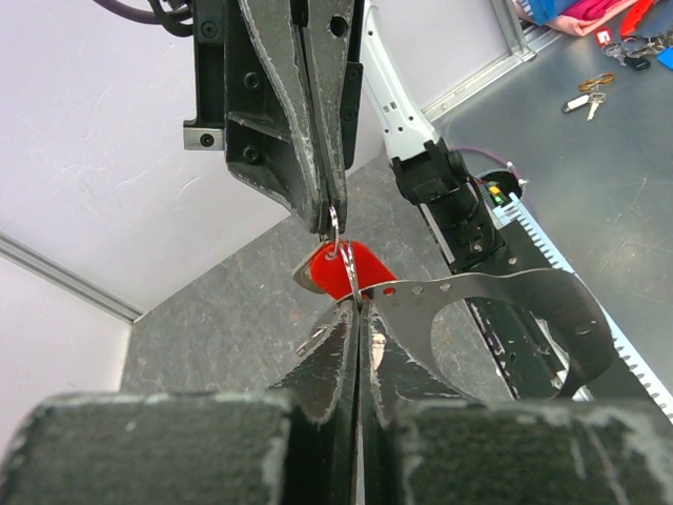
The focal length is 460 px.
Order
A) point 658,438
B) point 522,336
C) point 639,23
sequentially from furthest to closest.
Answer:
point 639,23
point 522,336
point 658,438

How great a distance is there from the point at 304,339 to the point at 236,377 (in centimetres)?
14.1

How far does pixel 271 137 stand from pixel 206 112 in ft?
0.12

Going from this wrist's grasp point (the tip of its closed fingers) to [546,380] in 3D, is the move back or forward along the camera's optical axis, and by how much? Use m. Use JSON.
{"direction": "forward", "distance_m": 0.322}

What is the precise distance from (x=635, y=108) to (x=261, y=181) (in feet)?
2.06

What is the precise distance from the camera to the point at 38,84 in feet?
2.48

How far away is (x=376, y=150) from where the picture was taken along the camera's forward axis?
909 mm

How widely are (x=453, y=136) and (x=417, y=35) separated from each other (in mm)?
188

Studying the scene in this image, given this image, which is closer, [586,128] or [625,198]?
[625,198]

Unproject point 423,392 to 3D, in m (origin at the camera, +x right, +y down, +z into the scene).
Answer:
(0.015, 0.024, 0.078)

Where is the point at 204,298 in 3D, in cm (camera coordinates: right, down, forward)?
(-27.1, 9.4, 95.6)

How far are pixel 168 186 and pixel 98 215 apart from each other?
155mm

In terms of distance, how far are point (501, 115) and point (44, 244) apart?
91.7 cm

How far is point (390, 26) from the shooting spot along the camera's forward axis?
0.78m

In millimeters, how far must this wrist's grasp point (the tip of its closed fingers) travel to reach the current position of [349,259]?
17

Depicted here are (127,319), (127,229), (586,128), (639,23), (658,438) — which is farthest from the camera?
(127,319)

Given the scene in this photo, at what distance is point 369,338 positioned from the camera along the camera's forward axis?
11.1 cm

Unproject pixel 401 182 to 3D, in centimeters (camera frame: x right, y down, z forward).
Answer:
(8.4, -9.0, 58.4)

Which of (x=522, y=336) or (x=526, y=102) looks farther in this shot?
(x=526, y=102)

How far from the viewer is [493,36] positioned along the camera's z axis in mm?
810

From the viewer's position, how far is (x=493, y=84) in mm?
814

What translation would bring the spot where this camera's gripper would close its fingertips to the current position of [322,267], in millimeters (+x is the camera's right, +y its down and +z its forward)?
(-12, -14, 3)

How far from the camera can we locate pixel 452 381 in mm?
535

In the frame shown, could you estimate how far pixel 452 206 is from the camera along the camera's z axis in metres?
0.61

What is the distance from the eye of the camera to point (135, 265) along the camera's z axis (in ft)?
3.35

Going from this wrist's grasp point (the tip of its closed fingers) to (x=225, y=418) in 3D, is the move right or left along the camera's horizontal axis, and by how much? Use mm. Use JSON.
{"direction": "left", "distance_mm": 16}
